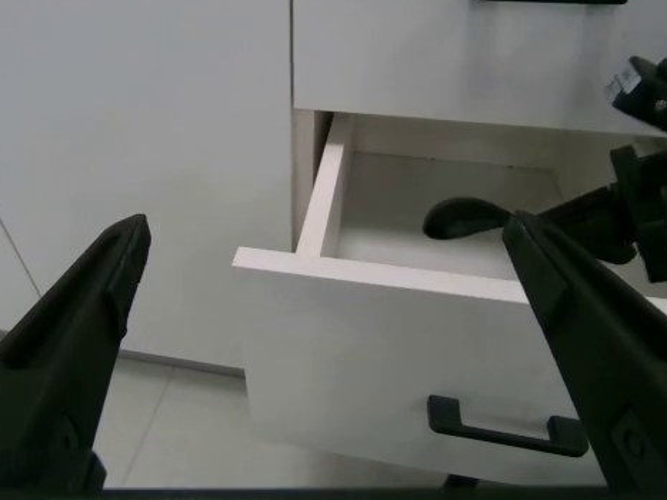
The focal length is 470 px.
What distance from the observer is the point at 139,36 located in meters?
0.401

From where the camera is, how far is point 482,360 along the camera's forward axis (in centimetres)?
30.6

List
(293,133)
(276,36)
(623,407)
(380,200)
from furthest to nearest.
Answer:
(380,200)
(293,133)
(276,36)
(623,407)

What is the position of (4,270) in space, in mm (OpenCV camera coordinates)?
(-464, 29, 623)

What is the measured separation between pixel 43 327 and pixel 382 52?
0.366 m

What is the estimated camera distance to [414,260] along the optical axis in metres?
0.546

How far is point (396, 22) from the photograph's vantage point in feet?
1.232

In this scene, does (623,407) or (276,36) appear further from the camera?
(276,36)

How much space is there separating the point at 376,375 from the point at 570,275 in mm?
239

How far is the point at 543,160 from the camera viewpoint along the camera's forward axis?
671 millimetres

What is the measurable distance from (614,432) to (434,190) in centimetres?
56.1

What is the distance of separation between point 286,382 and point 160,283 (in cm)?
31.9

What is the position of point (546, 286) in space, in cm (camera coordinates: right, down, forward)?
(4.9, 0.9, 11.3)

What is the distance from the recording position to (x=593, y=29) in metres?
0.367

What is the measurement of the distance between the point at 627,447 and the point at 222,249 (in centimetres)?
49.7

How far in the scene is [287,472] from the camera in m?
0.691

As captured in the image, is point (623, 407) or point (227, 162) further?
point (227, 162)

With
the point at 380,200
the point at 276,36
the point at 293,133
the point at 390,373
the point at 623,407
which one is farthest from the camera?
the point at 380,200

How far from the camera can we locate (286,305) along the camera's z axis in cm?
29.3

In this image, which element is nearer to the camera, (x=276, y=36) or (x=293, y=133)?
(x=276, y=36)

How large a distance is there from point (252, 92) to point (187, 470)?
56.3 cm

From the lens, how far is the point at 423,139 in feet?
2.196

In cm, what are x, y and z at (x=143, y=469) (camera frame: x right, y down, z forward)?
(-28.9, 33.4, 68.2)
